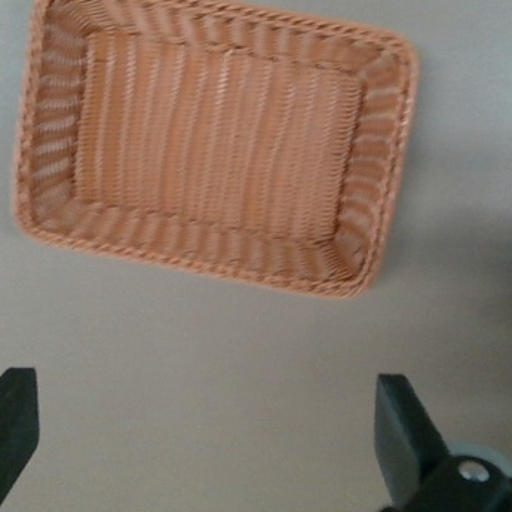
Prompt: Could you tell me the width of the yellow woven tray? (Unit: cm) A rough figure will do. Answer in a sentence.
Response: The yellow woven tray is approximately 24 centimetres in width.

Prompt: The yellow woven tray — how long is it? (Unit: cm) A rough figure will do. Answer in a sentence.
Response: The longest measurement of the yellow woven tray is around 34 centimetres.

